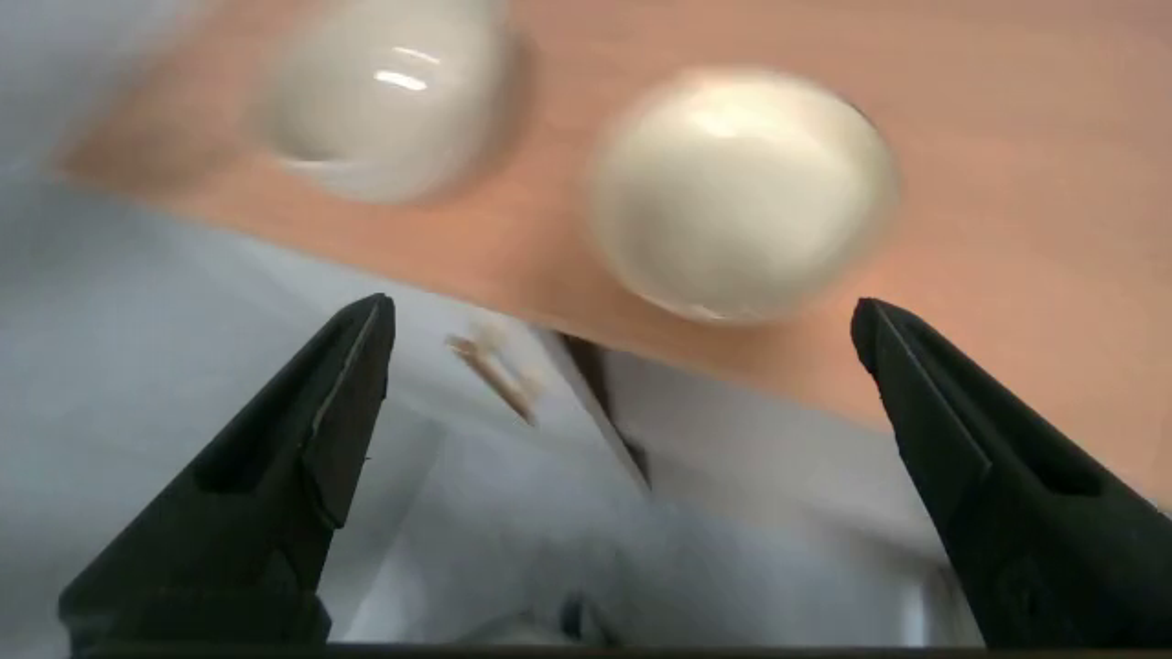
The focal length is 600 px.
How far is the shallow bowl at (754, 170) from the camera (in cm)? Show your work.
Real size ≈ 13.8 cm
Edge pixels: (633, 292), (830, 95)
Size in pixels = √((830 − 633)² + (292 − 95)²) = 279 px
Distance = focal length × real size / size in pixels = 600 × 13.8 / 279 = 29.7 cm
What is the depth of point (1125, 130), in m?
0.263
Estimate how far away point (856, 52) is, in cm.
32.4
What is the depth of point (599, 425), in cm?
61.1
